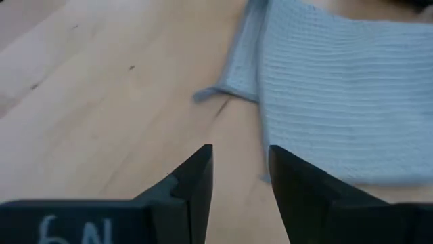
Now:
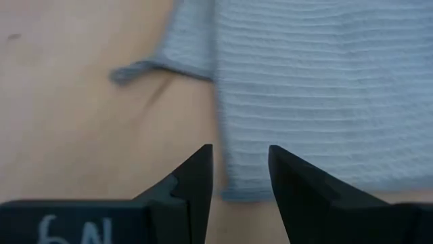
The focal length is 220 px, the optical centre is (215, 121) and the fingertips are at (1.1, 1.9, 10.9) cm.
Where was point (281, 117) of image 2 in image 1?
[302, 130]
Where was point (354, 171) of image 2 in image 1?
[350, 171]
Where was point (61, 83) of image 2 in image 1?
[159, 101]
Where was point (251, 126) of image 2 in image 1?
[282, 135]
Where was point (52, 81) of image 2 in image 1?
[154, 100]
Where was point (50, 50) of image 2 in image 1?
[152, 78]
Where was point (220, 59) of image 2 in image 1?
[262, 88]
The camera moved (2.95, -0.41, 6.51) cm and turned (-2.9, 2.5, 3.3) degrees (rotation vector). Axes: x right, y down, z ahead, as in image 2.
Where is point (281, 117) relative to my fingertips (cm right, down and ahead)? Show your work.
In image 1: (302, 130)
Lens distortion: small, but the parallax is too slight for a reliable depth
Estimated depth ≈ 13.6 cm
Right of the camera = (x − centre x) × depth / focal length = (281 − 215) × 13.6 / 220 = 4.1 cm
Down from the camera = (y − centre y) × depth / focal length = (117 − 121) × 13.6 / 220 = -0.2 cm
Offset = (right, down, depth) − fingertips = (4.1, -0.2, 13.6) − (1.1, 1.9, 10.9) = (3.0, -2.1, 2.7) cm
Between the fingers? no
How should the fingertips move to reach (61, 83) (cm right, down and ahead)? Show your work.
In image 1: (159, 101)
Lens distortion: small
Without the rotation = (159, 101) rotated by (2.9, -2.5, -3.3) degrees = (147, 93)
Parallax in x = 147 − 61 = 86 px
Pixels from centre = 147 − 215 = -68 px
Depth = (focal length × move right − pixels from centre × move ahead) / parallax = (220 × 2.95 − (-68) × 6.51) / 86 = (649 − (-442.68)) / 86 = 1091.68 / 86 = 12.7 cm
Right of the camera ≈ -9.0 cm
Down from the camera ≈ -2.3 cm
Offset = (right, down, depth) − fingertips = (-9.0, -2.3, 12.7) − (1.1, 1.9, 10.9) = (-10.1, -4.2, 1.8) cm
Between the fingers? no
